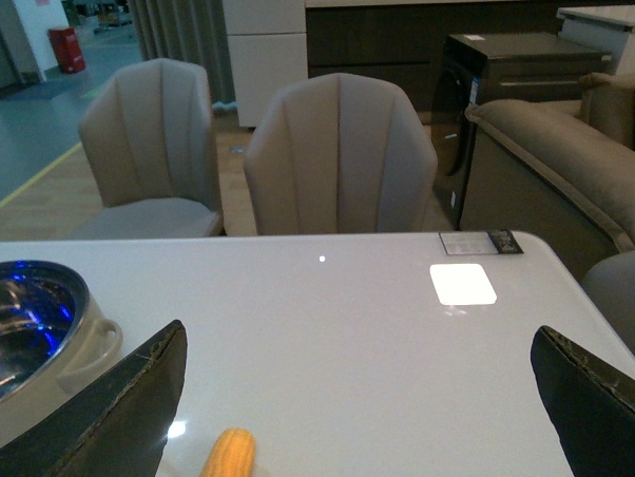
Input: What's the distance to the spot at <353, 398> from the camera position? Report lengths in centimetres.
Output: I'd estimate 50.0 centimetres.
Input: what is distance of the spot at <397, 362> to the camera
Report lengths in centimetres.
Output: I'd say 54.8 centimetres.
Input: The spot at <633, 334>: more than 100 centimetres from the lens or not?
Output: no
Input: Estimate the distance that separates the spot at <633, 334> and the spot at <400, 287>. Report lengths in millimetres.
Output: roughly 334 millimetres
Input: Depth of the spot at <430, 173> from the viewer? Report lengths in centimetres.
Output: 99.4 centimetres or so.
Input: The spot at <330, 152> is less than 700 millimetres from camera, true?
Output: no
